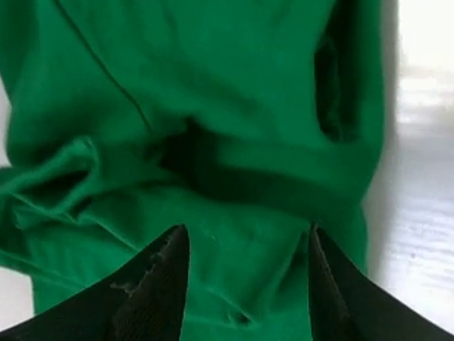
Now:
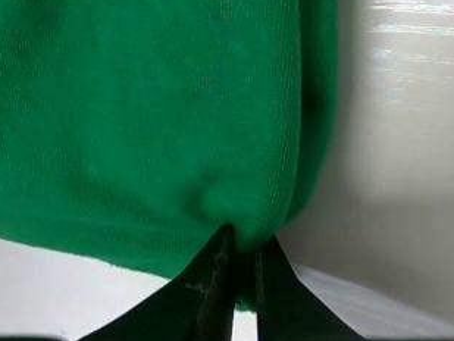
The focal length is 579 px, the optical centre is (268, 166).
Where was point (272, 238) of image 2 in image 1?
on the gripper
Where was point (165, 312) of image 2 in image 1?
on the gripper
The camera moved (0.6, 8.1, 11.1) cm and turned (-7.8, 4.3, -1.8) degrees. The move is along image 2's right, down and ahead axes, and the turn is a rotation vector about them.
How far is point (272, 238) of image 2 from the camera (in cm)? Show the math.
In image 1: it moves with the camera, so can't triangulate
Depth: about 13.3 cm
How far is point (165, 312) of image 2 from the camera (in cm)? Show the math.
In image 1: it moves with the camera, so can't triangulate
Depth: about 9.1 cm
